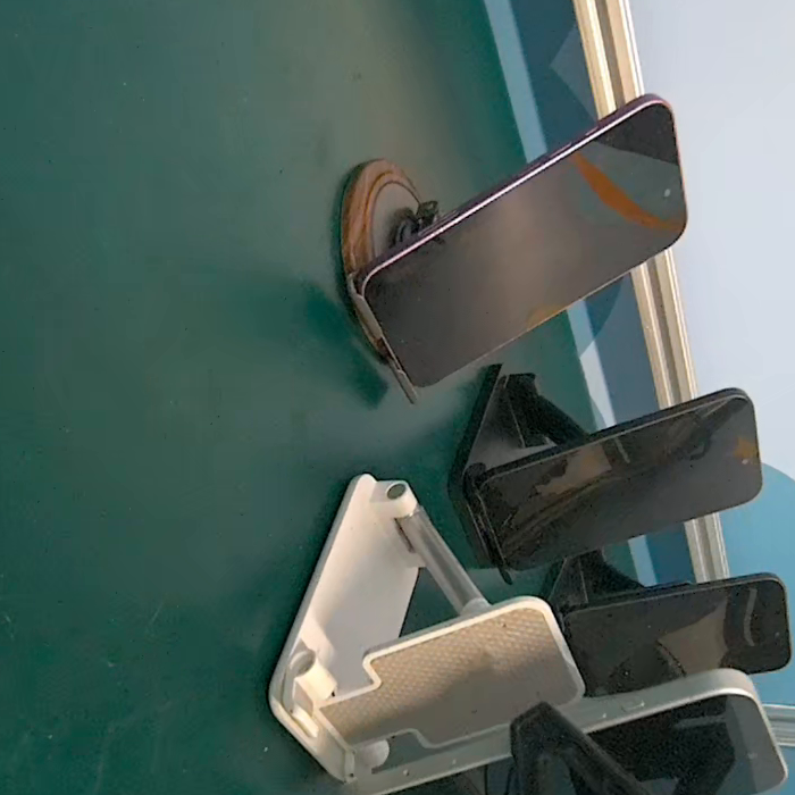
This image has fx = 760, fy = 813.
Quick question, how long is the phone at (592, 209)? Around 14.3 centimeters
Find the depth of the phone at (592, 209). Around 31.6 centimeters
